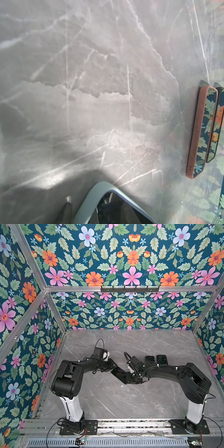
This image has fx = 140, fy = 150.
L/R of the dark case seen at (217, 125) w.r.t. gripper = right
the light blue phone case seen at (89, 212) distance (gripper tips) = 7mm
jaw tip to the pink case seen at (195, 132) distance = 223mm
